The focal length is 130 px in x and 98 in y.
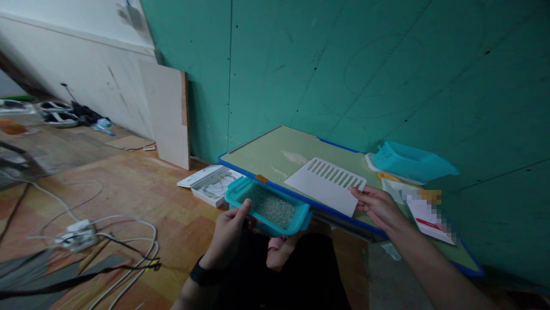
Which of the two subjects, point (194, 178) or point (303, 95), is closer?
point (303, 95)

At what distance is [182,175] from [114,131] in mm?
1288

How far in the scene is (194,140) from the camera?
1.21 meters

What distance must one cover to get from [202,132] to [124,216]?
0.86 metres

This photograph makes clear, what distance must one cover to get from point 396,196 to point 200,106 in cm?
116.3

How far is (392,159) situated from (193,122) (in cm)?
125.0

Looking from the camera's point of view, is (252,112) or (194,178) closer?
(252,112)

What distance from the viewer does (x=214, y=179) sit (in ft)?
3.48

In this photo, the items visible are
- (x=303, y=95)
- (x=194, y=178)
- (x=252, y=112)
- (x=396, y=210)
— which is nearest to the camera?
(x=396, y=210)

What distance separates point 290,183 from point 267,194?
0.12 meters

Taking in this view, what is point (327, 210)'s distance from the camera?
324 mm

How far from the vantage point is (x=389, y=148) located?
485mm

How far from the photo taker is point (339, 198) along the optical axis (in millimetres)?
315

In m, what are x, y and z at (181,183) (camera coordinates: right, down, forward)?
(-0.733, 0.303, 1.043)

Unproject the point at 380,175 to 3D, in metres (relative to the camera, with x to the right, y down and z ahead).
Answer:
(0.370, 0.101, 0.474)

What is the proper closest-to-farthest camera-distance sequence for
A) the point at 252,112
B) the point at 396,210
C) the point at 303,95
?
the point at 396,210 < the point at 303,95 < the point at 252,112

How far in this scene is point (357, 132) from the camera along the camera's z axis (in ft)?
1.93

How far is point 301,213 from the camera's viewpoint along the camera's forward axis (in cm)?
31.5

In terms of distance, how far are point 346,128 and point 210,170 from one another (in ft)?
3.56

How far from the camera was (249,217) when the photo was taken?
0.29m

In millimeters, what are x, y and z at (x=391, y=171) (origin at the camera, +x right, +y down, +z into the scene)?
(405, 81, 468)

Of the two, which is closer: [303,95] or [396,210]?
[396,210]

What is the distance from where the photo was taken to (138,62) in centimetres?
78.1
